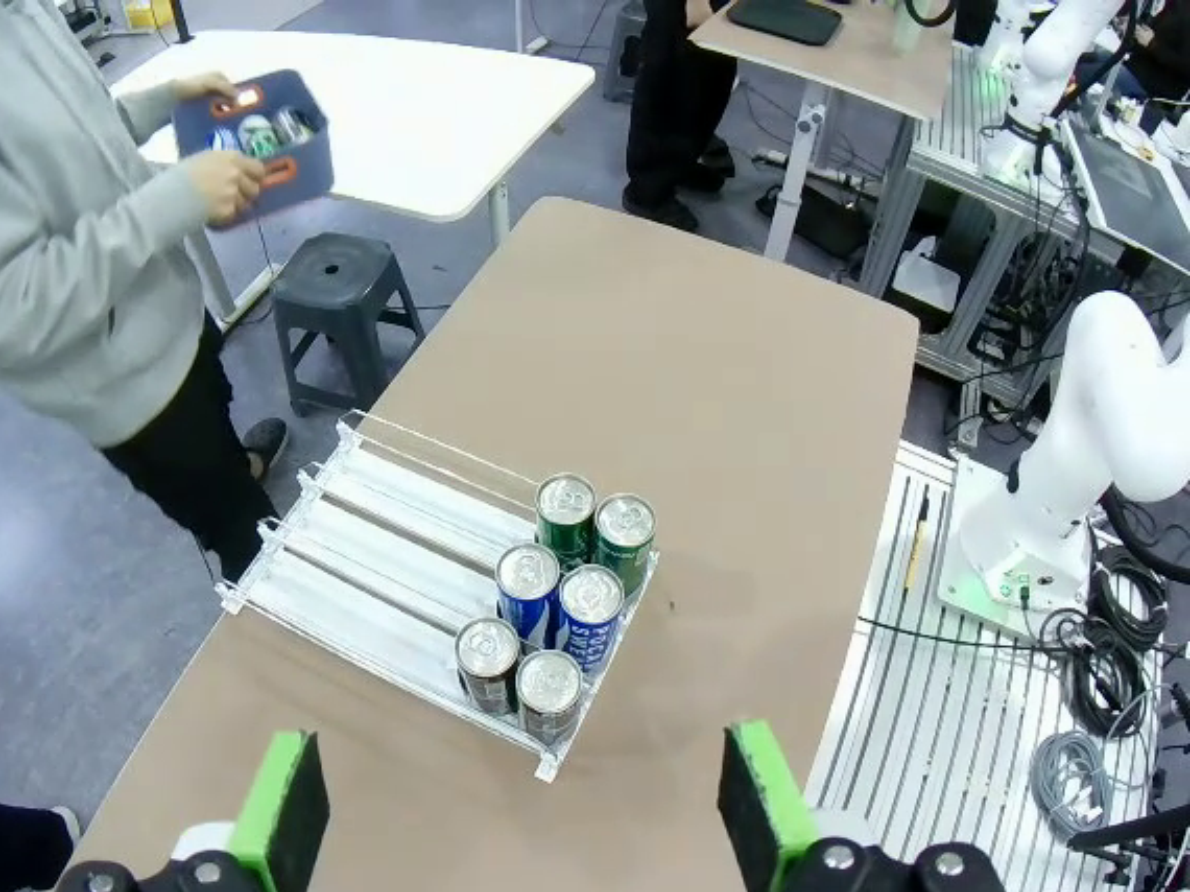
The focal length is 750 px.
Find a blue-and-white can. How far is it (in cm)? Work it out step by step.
Position in the image: (529, 569)
Edges: (500, 596), (556, 596)
Apparent span = 556 - 500 = 56 px
True span ~ 4.5 cm
Depth = focal length * true span / apparent span = 750 * 4.5 / 56 = 60.3 cm
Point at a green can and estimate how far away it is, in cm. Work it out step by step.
Position in the image: (627, 521)
Edges: (598, 544), (652, 544)
Apparent span = 652 - 598 = 54 px
True span ~ 4.5 cm
Depth = focal length * true span / apparent span = 750 * 4.5 / 54 = 62.5 cm
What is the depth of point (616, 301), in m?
0.964
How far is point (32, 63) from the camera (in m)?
0.583
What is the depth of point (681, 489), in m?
0.808
